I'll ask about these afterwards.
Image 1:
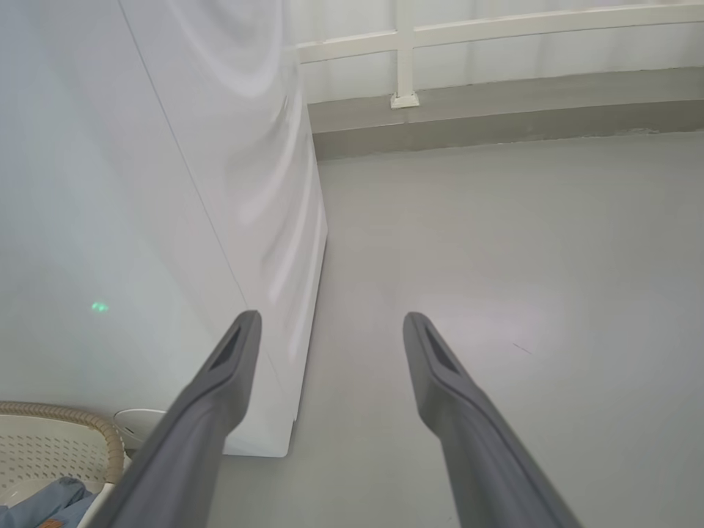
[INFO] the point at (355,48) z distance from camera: 0.959 m
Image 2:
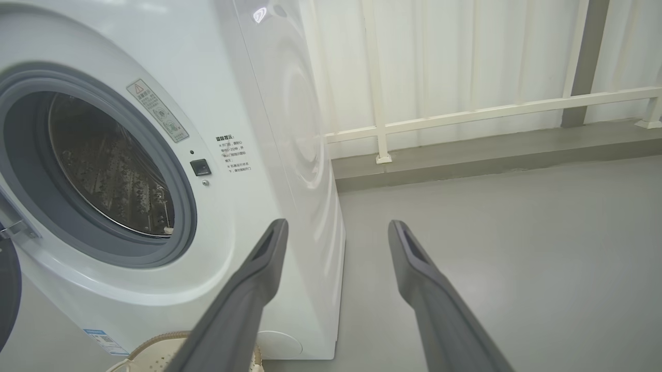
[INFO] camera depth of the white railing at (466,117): 1.115 m
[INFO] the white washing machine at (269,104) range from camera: 0.340 m
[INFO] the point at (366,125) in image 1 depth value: 0.953 m
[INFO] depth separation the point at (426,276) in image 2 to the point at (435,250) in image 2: 0.688 m
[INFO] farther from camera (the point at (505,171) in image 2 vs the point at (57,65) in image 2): the point at (505,171) in image 2
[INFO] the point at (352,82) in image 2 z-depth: 1.144 m
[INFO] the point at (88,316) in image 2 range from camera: 0.542 m
